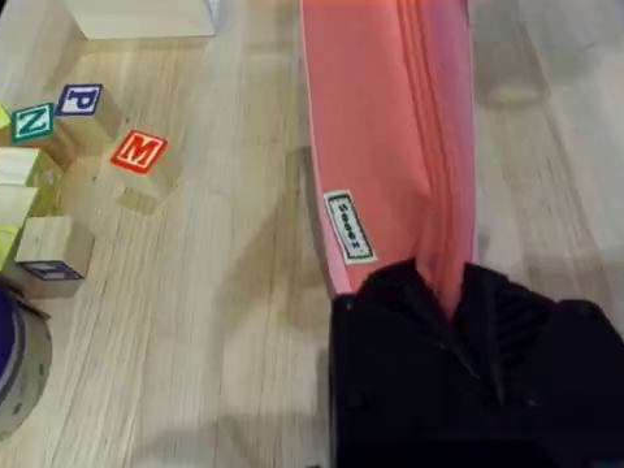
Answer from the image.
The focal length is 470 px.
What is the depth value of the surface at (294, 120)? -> about 35.1 centimetres
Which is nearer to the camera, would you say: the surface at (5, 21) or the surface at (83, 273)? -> the surface at (83, 273)
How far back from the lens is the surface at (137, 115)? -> about 36.6 centimetres
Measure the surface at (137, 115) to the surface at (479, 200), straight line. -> about 25.9 centimetres
